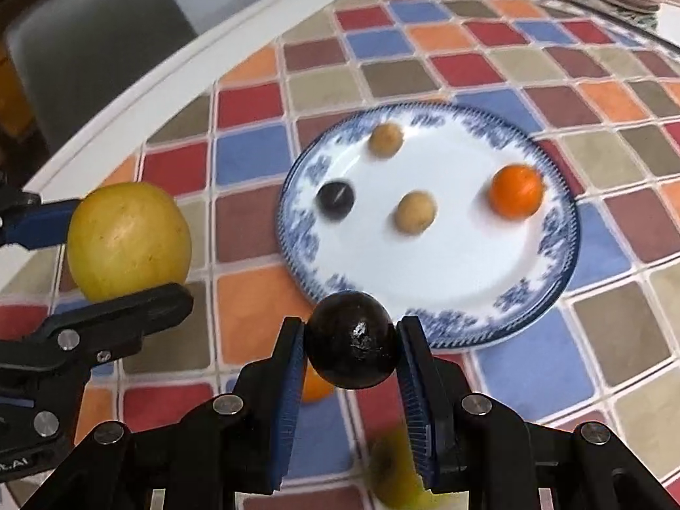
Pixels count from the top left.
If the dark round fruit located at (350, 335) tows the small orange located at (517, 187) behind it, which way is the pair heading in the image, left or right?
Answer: Left
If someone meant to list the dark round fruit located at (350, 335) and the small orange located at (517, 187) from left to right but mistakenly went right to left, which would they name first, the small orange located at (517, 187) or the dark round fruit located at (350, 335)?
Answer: The small orange
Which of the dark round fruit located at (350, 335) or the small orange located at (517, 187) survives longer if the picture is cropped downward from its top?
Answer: The dark round fruit
